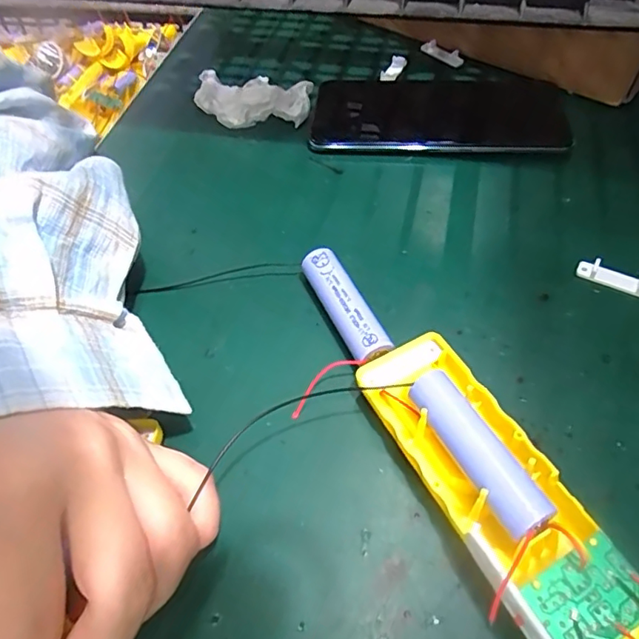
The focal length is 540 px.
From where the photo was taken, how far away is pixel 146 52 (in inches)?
28.76

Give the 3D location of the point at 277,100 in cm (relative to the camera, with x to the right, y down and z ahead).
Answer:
(-2.7, -13.9, 34.1)

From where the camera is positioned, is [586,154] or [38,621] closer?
[38,621]

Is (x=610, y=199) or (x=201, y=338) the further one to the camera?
(x=610, y=199)

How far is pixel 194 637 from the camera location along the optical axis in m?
0.19

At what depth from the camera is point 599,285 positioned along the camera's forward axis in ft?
0.88

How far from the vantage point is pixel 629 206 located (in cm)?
29.9

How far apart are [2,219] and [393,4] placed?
20.3cm

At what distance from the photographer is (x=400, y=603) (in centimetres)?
19.2

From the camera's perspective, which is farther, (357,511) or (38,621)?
(357,511)

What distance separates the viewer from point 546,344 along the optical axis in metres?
0.25

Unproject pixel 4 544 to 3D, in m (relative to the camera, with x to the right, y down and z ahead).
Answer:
(-0.079, 0.056, 0.141)

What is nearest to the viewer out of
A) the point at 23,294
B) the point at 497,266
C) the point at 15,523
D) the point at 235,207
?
the point at 15,523

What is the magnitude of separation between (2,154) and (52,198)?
4.6cm

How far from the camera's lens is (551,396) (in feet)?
0.77

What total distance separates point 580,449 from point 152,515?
0.17 meters

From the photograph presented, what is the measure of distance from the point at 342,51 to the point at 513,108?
0.471ft

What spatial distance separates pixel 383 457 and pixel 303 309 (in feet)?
0.28

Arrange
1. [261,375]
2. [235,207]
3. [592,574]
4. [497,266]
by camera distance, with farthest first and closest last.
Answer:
[235,207], [497,266], [261,375], [592,574]

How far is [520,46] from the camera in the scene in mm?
346

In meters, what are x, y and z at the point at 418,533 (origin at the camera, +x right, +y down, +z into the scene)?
(0.038, 0.081, 0.206)

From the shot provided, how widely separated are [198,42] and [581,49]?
11.39 inches

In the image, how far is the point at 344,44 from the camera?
414mm
